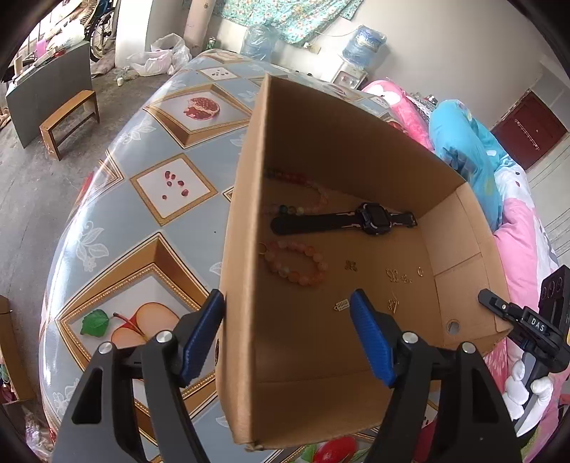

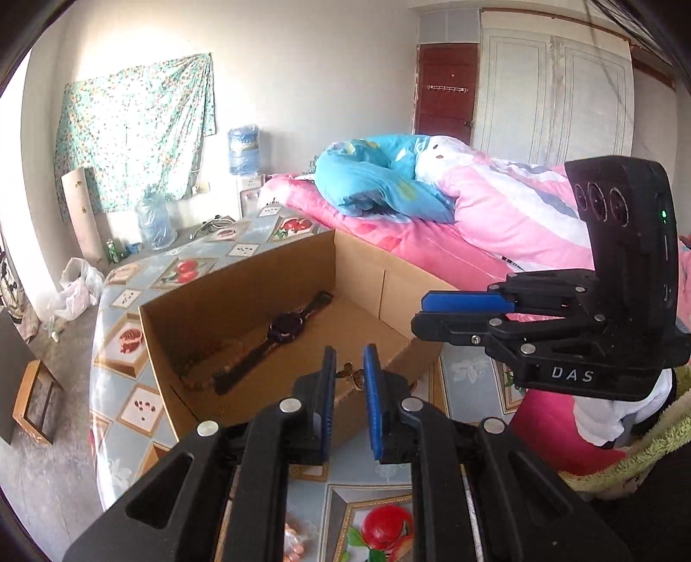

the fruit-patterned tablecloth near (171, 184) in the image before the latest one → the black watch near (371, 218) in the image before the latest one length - 21.5 centimeters
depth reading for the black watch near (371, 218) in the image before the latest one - 23.6 centimeters
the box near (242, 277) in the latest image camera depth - 32.3 centimeters
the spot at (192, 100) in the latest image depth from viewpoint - 133.7 centimeters
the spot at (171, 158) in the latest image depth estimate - 147.7 centimeters
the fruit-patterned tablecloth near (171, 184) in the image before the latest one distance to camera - 18.9 centimeters
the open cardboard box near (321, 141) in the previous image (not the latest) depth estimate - 19.9 centimeters
